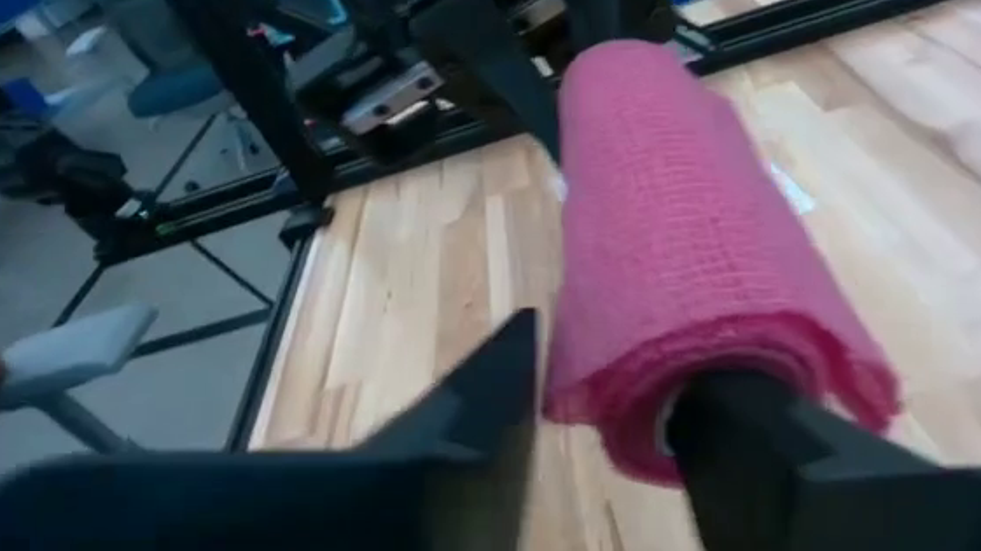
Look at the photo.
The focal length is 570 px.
- If I'm the end effector, what's the offset to the pink roll at [700, 291] from my fingertips? Reply in plain English.
- 0.011 meters to the right, 0.021 meters up and 0.024 meters back to reach the pink roll at [700, 291].
